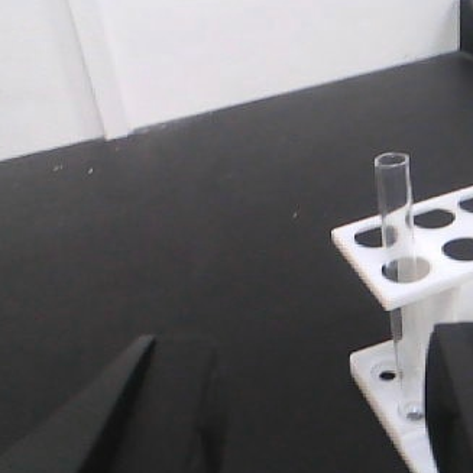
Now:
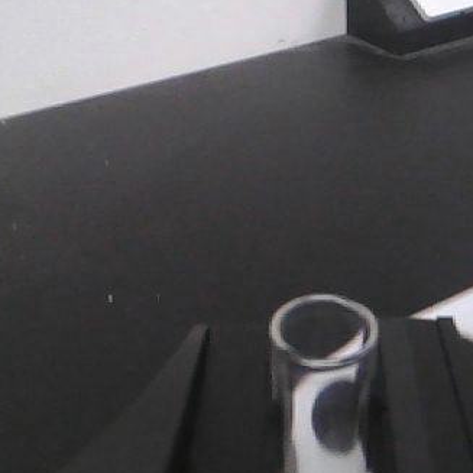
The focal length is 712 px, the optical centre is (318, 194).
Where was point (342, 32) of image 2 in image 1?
[455, 49]
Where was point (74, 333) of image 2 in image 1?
[275, 231]
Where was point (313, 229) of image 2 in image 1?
[424, 180]
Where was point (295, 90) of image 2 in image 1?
[417, 91]
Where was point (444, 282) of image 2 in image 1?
out of view
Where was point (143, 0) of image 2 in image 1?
[308, 27]
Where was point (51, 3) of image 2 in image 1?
[247, 30]
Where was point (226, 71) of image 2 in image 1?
[365, 78]
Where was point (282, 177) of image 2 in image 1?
[405, 149]
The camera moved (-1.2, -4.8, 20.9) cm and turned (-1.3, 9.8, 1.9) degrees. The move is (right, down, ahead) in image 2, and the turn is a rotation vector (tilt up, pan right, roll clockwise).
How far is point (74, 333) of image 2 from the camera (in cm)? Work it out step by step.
Match in image 1: (275, 231)
Lens distortion: small
Without the rotation = (275, 231) rotated by (1.3, -9.8, -1.9) degrees = (151, 219)
Parallax in y = 219 − 333 = -114 px
Pixels from centre = 219 − 194 = 25 px
Depth = (focal length × move down − pixels from centre × move ahead) ÷ parallax = (712 × (-4.8) − 25 × 20.9) ÷ (-114) = (-3417.6 − 522.5) ÷ (-114) = -3940.1 ÷ (-114) = 34.6 cm
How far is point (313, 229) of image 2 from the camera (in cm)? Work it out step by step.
Match in image 1: (424, 180)
Lens distortion: small
Without the rotation = (424, 180) rotated by (1.3, -9.8, -1.9) degrees = (301, 163)
Parallax in y = 163 − 229 = -66 px
Pixels from centre = 163 − 194 = -31 px
Depth = (focal length × move down − pixels from centre × move ahead) ÷ parallax = (712 × (-4.8) − (-31) × 20.9) ÷ (-66) = (-3417.6 − (-647.9)) ÷ (-66) = -2769.7 ÷ (-66) = 42.0 cm
